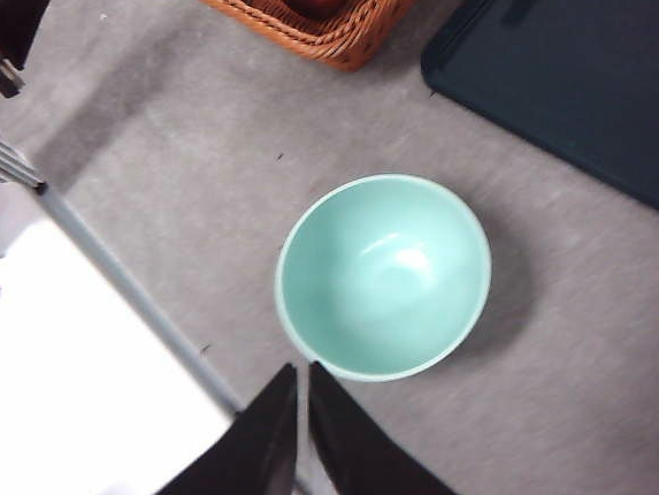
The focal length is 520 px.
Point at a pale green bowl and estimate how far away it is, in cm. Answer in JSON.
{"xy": [383, 275], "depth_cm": 34.5}
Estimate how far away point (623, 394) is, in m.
0.276
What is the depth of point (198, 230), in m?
0.412
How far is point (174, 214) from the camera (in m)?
0.426
